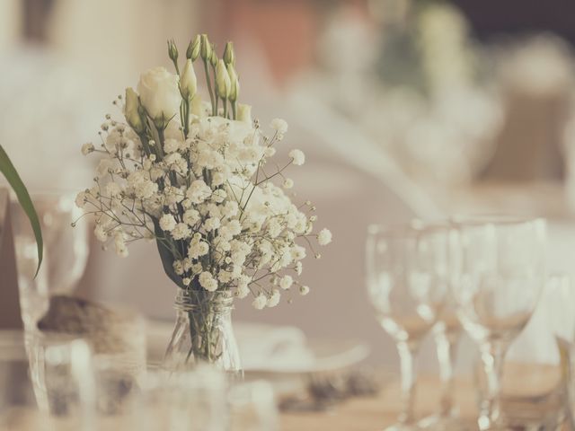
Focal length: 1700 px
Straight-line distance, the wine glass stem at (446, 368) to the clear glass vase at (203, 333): 0.3 m.
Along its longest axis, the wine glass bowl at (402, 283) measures 0.1 m.
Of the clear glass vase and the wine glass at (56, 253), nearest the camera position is the clear glass vase.
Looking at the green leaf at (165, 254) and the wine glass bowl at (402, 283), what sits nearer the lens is the green leaf.
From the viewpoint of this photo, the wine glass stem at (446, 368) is 1.4 m away.
